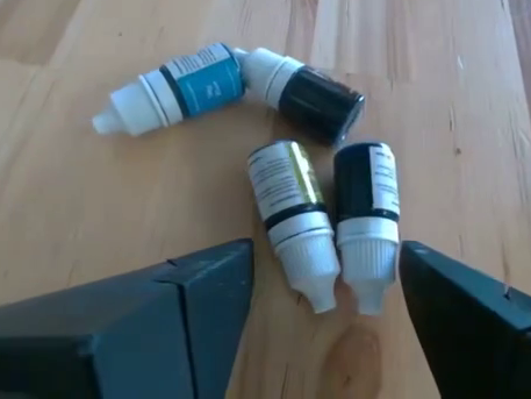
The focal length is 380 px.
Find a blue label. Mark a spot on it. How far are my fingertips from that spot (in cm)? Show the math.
Where the fingertips would meet: pixel (332, 256), depth ≈ 10.9 cm
Blue label: pixel (205, 72), depth ≈ 12.0 cm
Forward = object depth − fingertip depth = 12.0 − 10.9 = 1.1 cm
Right of the fingertips ≈ -4.0 cm
Down from the fingertips ≈ -5.7 cm
Straight-line distance = √(forward² + right² + down²) = √(1.1² + (-4.0)² + (-5.7)²) = 7.0 cm
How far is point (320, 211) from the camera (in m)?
0.11
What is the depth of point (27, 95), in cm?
13.1
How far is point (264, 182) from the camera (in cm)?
10.8
